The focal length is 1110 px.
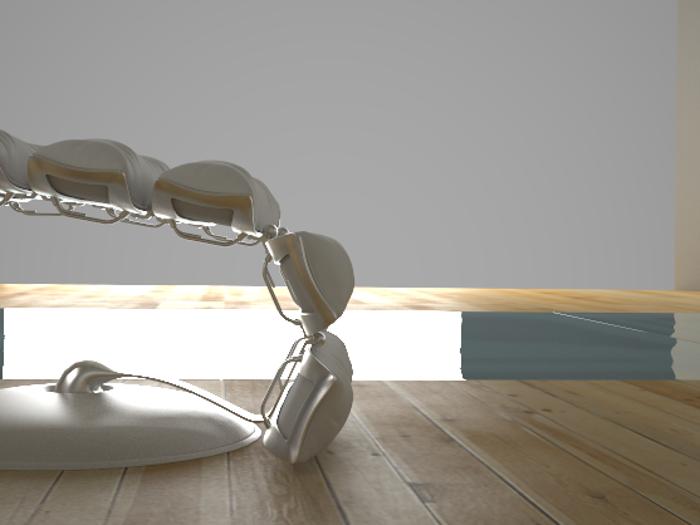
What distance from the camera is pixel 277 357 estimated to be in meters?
2.79

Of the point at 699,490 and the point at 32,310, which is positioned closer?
the point at 699,490

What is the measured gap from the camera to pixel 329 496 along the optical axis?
1264mm

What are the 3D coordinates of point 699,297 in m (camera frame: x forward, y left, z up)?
(6.65, -2.07, -0.20)

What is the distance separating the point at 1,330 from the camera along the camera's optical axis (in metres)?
3.47

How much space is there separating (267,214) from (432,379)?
0.86 meters

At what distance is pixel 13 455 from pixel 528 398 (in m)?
1.04

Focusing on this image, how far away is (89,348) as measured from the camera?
2.94 m

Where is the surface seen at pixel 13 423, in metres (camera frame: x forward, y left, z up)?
(1.46, 0.44, -0.21)

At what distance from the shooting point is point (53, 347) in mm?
2962

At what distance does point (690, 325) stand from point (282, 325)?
59.8 inches

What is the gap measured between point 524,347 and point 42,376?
1.41 metres

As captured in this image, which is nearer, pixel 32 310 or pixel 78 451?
pixel 78 451

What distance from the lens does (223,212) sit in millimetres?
1397

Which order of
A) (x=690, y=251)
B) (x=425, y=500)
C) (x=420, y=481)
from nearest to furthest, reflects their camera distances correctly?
(x=425, y=500) < (x=420, y=481) < (x=690, y=251)

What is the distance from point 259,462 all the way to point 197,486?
159mm

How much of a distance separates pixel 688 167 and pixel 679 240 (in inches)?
19.8

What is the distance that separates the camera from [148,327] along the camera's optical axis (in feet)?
12.2

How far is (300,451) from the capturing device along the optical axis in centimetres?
137

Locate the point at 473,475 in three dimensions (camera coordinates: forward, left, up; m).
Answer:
(1.39, -0.15, -0.26)

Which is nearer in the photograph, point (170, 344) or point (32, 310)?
point (170, 344)

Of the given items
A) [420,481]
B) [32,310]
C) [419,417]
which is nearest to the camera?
[420,481]

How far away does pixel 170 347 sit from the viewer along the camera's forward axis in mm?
3011
